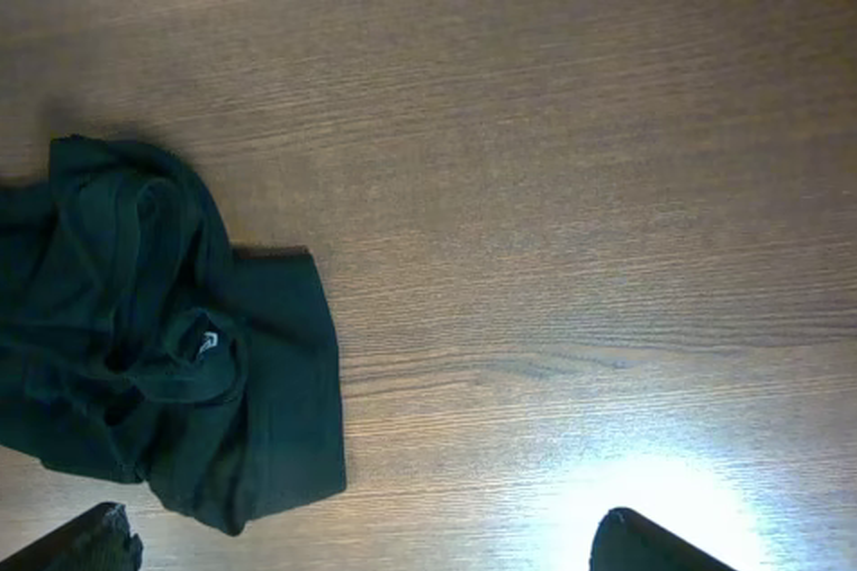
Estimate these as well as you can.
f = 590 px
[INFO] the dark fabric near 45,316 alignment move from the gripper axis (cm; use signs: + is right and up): (-20.8, -8.2)
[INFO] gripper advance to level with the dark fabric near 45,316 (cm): 27.3
